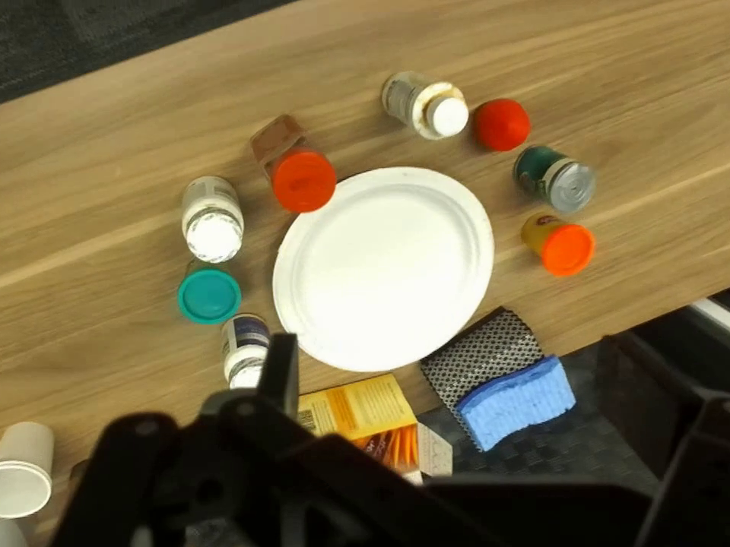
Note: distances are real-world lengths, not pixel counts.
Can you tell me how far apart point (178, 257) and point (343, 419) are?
0.223m

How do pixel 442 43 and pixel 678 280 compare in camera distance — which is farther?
pixel 678 280

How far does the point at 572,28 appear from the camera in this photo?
0.489m

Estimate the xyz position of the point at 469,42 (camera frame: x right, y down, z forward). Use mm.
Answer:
(87, -193, 471)

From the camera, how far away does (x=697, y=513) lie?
0.262 feet

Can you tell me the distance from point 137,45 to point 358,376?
113.7cm

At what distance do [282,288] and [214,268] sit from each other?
3.07 inches

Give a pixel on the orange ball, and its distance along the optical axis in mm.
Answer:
[503,124], 470 mm

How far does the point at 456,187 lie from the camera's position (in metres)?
0.504

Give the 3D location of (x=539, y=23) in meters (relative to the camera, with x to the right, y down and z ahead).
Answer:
(0.147, -0.212, 0.480)

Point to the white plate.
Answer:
(388, 273)

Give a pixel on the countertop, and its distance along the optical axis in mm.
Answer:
[44, 189], 434 mm

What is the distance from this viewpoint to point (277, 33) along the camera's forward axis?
429 mm

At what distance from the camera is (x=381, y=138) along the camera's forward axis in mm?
489

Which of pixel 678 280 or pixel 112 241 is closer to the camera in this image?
pixel 112 241

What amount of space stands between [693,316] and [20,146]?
2.404 feet

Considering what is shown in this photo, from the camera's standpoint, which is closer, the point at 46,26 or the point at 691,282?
the point at 691,282

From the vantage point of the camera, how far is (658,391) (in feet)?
0.428

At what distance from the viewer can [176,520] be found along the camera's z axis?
106mm

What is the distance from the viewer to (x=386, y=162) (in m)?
0.500
